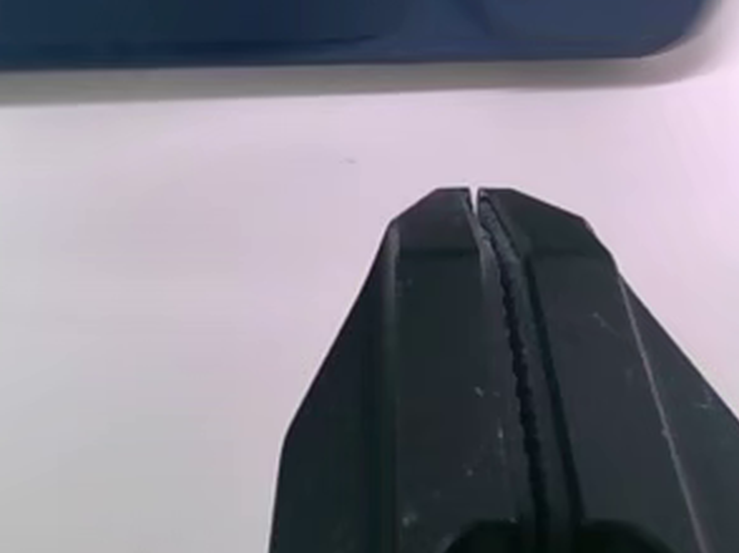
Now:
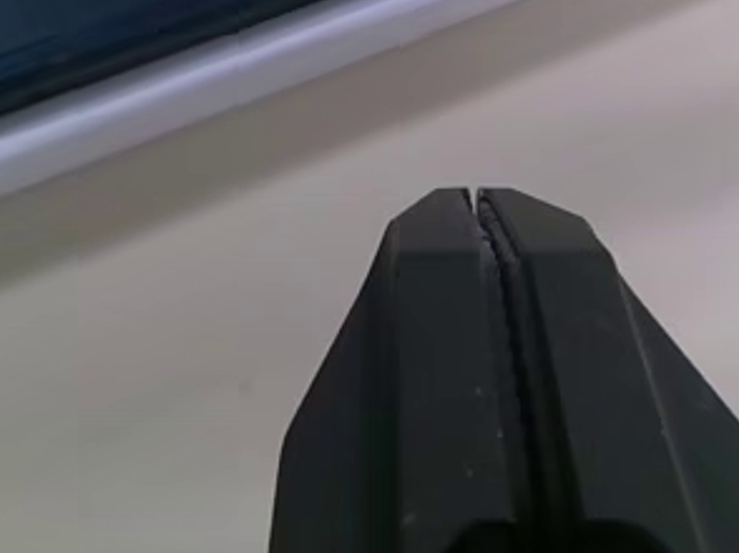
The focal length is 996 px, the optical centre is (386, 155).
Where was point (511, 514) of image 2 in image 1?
on the gripper
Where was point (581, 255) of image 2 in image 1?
on the gripper
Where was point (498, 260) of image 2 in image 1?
on the gripper
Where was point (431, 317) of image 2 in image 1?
on the gripper
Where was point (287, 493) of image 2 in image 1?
on the gripper
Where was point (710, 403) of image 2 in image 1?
on the gripper
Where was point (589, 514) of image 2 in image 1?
on the gripper
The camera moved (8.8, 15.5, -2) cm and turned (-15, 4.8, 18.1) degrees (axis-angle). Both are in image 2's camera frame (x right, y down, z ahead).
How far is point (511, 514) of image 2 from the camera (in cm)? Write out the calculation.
Match in image 1: it moves with the camera, so can't triangulate
Estimated depth ≈ 5.7 cm
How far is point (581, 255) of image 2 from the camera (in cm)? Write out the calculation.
Match in image 1: it moves with the camera, so can't triangulate
Estimated depth ≈ 7.6 cm
